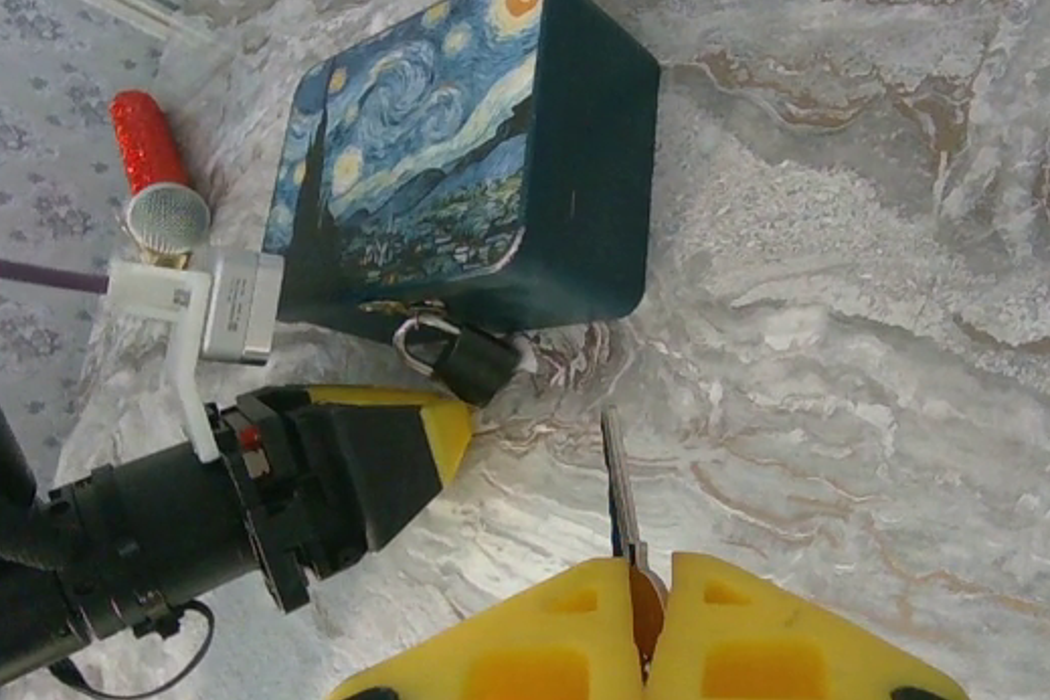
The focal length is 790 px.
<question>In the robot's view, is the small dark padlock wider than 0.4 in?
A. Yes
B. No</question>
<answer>A</answer>
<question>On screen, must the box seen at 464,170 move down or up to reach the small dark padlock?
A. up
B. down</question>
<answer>B</answer>
